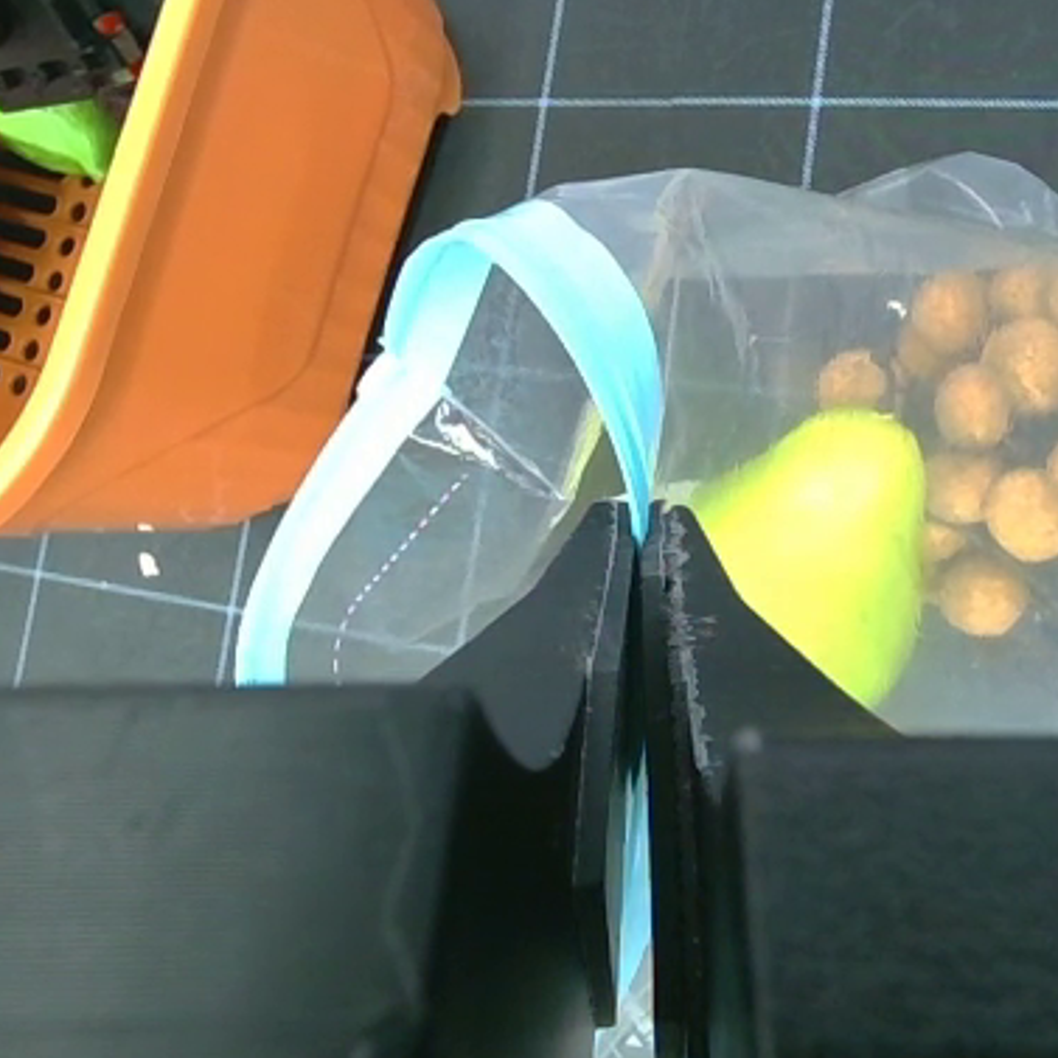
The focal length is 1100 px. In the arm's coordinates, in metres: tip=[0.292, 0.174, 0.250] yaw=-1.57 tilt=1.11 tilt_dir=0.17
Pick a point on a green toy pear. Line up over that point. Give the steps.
Green toy pear: pixel (818, 540)
Spot straight below the gripper: (787, 565)
Gap right in the image: about 0.006 m
Gap up in the image: about 0.005 m
Image right, in the arm's axes = (cos(yaw), sin(yaw)) = (cos(-1.57), sin(-1.57)) = (0.001, -1.000)
Image up, in the arm's axes = (-sin(yaw), cos(yaw)) = (1.000, 0.001)
Move = gap right * image right + gap up * image up = 0.006 * (0.001, -1.000) + 0.005 * (1.000, 0.001) = (0.005, -0.006) m
Target = tip + move = (0.292, 0.174) + (0.005, -0.006) = (0.297, 0.168) m
Distance to move = sqrt(0.005^2 + (-0.006)^2) = 0.008 m
Lined up already (within 0.02 m)? 0.008 < 0.02, so yes
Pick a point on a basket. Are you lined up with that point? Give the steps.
Basket: pixel (144, 357)
Spot straight below the gripper: (787, 565)
Gap right in the image: about -0.180 m
Gap up in the image: about 0.059 m
Image right, in the arm's axes = (cos(yaw), sin(yaw)) = (cos(-1.57), sin(-1.57)) = (0.001, -1.000)
Image up, in the arm's axes = (-sin(yaw), cos(yaw)) = (1.000, 0.001)
Move = gap right * image right + gap up * image up = -0.180 * (0.001, -1.000) + 0.059 * (1.000, 0.001) = (0.059, 0.180) m
Target = tip + move = (0.292, 0.174) + (0.059, 0.180) = (0.351, 0.354) m
Distance to move = sqrt(0.059^2 + 0.180^2) = 0.189 m
Lined up (within 0.02 m)? 0.189 >= 0.02, so no
